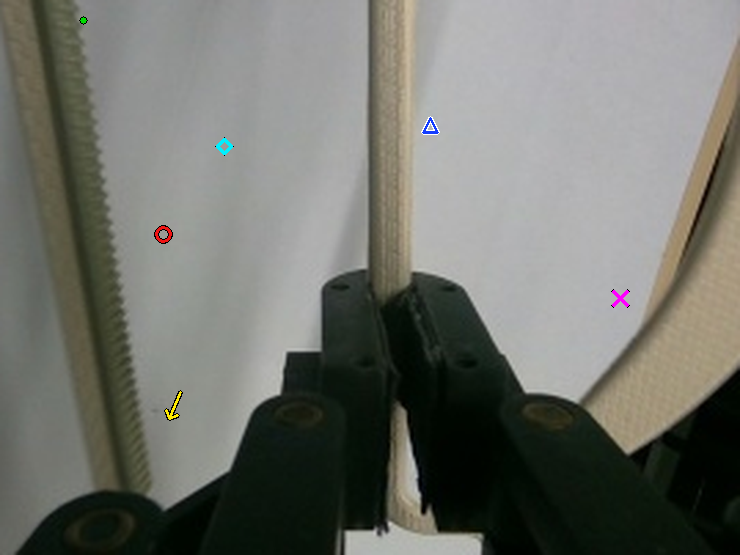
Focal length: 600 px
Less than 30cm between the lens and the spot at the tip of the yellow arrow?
yep
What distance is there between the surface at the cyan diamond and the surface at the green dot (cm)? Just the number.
4.8
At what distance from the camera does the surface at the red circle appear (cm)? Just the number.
16.8
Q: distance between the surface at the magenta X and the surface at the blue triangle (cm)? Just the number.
22.2
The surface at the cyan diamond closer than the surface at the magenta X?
yep
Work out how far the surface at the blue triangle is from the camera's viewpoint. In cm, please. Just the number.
23.2
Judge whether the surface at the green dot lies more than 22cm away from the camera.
nope
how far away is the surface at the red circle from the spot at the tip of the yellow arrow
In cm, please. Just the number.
5.8
